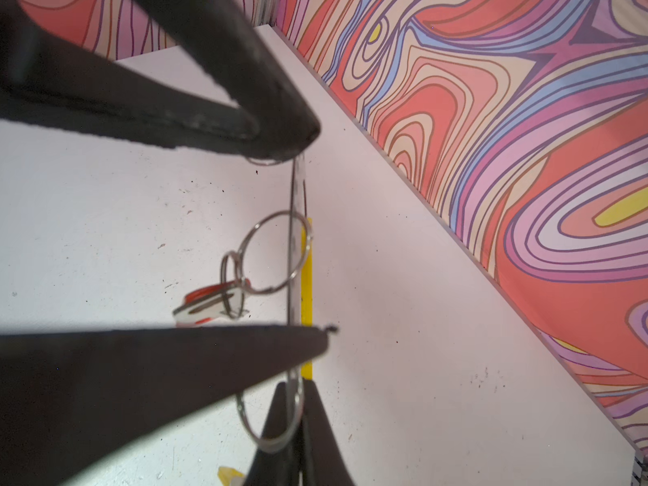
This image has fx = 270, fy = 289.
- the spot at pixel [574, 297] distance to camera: 56.1 centimetres
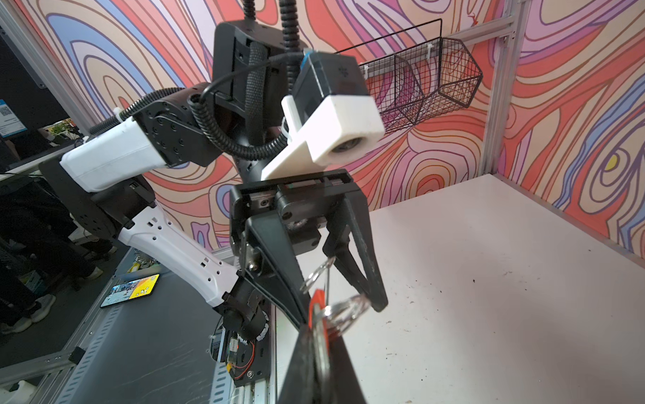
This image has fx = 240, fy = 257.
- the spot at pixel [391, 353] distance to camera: 43.3 centimetres
